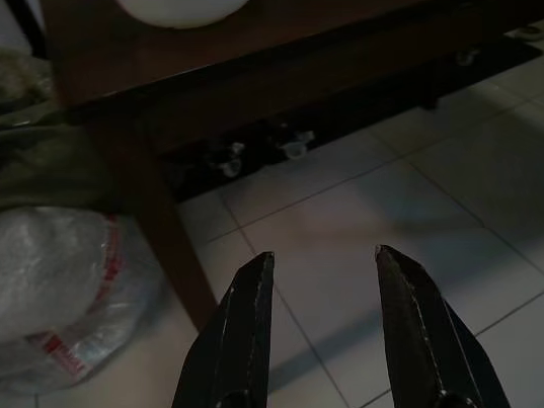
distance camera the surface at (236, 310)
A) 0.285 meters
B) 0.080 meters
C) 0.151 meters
B
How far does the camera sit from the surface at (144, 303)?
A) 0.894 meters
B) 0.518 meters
A
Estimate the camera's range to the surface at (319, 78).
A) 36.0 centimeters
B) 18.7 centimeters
A
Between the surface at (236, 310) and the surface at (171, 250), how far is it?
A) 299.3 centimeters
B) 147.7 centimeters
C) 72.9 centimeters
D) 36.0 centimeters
D
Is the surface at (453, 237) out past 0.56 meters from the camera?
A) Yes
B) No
A
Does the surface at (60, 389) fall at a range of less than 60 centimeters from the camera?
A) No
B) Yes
A
